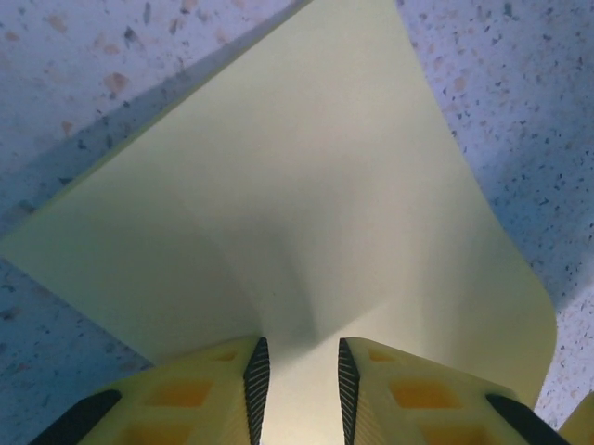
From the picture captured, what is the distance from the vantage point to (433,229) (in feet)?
0.366

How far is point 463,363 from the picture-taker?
132mm

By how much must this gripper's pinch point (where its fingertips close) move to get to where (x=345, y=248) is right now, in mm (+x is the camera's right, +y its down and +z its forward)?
(12, -27, 5)

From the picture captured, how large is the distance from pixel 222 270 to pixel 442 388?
5.2 cm

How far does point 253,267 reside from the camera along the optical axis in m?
0.088

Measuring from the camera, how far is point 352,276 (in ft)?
0.333

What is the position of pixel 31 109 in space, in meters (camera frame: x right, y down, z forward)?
(-0.047, -0.020, 0.062)

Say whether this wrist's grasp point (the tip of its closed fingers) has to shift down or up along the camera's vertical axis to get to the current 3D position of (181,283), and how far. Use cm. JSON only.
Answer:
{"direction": "up", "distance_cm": 2.1}

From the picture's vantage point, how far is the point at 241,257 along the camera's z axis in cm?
8.6

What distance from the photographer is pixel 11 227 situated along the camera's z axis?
0.213 feet

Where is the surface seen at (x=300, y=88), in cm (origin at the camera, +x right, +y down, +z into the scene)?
(0.1, -3.1, 8.4)

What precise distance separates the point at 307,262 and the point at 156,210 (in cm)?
3.9

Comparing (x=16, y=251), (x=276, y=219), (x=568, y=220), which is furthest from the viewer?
(x=568, y=220)

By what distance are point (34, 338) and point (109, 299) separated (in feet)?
0.049

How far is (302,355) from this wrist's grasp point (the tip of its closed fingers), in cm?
0.7

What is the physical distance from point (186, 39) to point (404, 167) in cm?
6.4

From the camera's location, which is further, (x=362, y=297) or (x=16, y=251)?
(x=362, y=297)

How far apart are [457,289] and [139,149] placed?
0.349ft

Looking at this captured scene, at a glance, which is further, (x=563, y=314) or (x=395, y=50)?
(x=563, y=314)

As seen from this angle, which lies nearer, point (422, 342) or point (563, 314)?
point (422, 342)

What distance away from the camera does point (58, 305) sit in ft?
0.232

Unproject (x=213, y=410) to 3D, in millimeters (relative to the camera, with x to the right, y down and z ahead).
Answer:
(-14, 31, 59)

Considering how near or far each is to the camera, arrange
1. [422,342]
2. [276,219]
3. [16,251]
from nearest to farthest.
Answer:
[16,251]
[276,219]
[422,342]

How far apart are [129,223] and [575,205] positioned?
0.161 m

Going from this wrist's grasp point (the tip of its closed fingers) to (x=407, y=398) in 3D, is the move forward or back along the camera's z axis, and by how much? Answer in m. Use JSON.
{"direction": "back", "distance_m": 0.025}

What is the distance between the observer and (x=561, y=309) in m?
0.154

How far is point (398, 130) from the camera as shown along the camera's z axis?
9.8 centimetres
